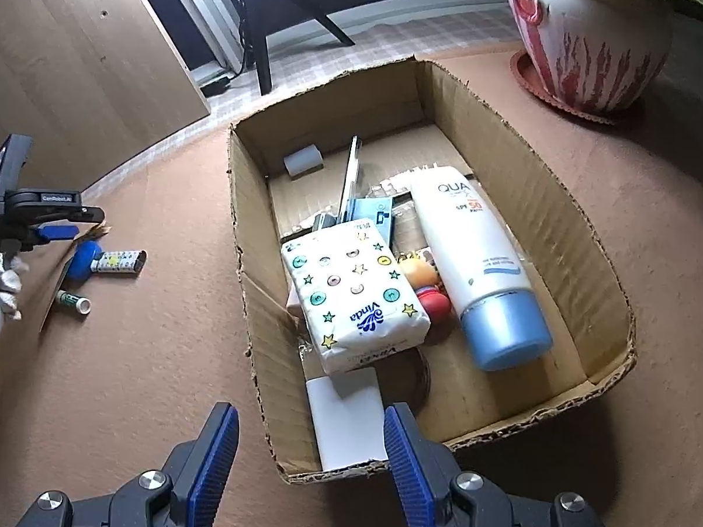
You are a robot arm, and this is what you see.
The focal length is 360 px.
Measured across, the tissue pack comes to 2.1 inches.
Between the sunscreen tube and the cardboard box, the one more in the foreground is the cardboard box.
